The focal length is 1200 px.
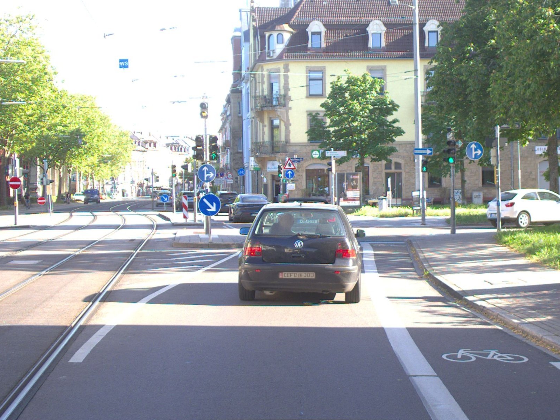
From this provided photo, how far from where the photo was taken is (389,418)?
8.28 meters

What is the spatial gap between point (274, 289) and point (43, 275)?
7483 mm

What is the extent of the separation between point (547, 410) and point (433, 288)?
11361 millimetres

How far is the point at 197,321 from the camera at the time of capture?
46.7 feet

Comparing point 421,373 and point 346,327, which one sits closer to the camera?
point 421,373

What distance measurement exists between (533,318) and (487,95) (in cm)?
1883

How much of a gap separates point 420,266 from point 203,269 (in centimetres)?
499

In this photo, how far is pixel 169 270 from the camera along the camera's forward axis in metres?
22.9

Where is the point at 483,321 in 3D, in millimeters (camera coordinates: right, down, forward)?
(2497, 1356, 14663)

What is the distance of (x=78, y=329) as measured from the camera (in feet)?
44.2

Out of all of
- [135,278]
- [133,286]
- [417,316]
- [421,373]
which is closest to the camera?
[421,373]

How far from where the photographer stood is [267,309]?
51.7ft

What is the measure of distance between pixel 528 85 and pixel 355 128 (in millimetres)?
52021

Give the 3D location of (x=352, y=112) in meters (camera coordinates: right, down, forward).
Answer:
(4.74, -6.27, 78.02)

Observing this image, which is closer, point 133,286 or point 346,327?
point 346,327

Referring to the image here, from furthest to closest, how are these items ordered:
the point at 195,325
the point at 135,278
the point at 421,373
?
the point at 135,278
the point at 195,325
the point at 421,373

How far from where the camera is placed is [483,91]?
3251cm

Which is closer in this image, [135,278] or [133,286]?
[133,286]

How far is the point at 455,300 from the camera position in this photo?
17.8 metres

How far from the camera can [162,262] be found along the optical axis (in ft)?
82.6

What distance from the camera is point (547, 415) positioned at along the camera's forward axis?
8.40 meters

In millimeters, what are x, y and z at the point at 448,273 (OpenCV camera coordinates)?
(3067, 1148, 21851)

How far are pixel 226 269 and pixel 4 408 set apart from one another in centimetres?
1468
